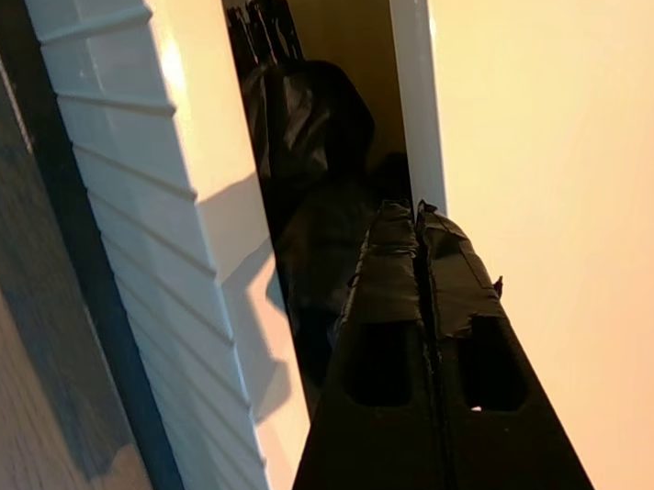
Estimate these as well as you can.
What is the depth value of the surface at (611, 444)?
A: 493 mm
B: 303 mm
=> B
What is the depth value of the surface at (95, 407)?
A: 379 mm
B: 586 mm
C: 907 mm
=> B
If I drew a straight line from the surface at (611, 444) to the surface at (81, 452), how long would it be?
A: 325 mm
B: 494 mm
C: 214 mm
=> B
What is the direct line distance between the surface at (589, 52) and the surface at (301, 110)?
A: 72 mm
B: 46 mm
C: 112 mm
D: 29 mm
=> C
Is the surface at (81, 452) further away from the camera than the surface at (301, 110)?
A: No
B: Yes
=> B
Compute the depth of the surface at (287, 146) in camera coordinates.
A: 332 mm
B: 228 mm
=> B
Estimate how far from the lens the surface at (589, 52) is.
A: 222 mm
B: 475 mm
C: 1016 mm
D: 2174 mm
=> A
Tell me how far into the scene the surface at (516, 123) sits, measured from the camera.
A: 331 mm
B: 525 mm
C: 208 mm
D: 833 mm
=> C
